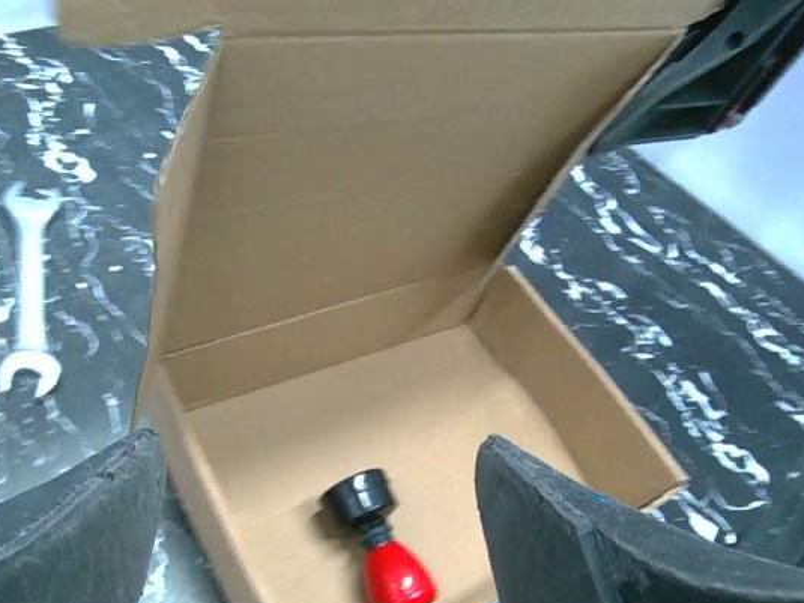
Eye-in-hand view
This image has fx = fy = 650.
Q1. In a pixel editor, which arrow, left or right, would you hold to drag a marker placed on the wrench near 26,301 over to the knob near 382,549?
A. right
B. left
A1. A

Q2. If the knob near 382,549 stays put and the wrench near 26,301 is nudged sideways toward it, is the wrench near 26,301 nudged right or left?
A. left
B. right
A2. B

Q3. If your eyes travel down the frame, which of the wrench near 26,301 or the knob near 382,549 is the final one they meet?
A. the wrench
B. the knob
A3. B

